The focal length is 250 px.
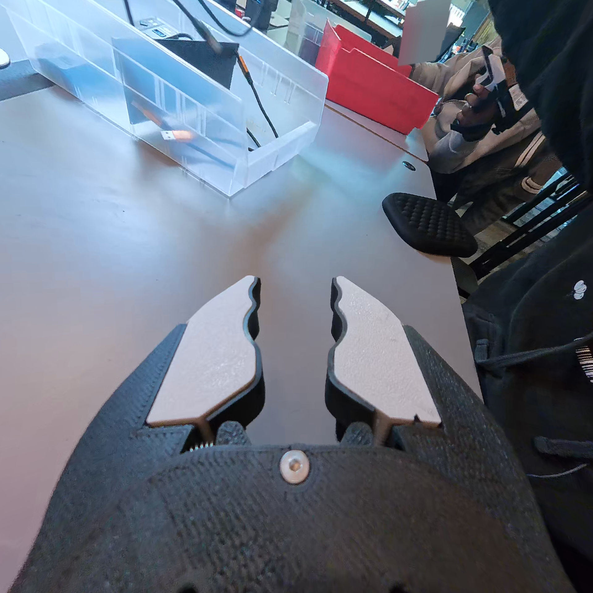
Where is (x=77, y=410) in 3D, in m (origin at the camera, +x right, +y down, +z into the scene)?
(-0.125, 0.065, 0.142)

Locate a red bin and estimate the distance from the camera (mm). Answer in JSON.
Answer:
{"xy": [369, 83], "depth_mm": 595}

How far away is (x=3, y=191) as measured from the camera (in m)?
0.196

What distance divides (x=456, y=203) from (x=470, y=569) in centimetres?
117.0

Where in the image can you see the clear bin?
(179, 106)

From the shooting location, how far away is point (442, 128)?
820 mm

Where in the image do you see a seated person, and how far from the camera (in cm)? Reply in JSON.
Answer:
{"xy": [475, 106], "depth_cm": 50.5}

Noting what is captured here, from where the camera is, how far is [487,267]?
0.835m

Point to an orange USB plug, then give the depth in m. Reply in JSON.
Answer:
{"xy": [178, 134], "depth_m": 0.257}

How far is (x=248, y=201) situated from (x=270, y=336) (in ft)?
0.573

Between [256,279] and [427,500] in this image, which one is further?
[256,279]

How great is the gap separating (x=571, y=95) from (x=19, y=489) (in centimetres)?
57.7

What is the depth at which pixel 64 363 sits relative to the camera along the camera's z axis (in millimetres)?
152

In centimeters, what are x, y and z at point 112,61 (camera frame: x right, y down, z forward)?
(-17.0, -21.7, 23.0)

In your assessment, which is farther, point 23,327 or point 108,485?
point 23,327

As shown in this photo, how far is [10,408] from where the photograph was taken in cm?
13.3

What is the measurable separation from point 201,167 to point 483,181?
91.2 centimetres

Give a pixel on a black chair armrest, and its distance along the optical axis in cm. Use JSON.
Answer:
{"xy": [426, 224], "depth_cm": 39.2}

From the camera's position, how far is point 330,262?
0.290 metres

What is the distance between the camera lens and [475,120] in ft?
1.745

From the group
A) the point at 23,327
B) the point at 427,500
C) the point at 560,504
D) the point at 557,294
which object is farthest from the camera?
the point at 557,294

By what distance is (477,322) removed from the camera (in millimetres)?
322
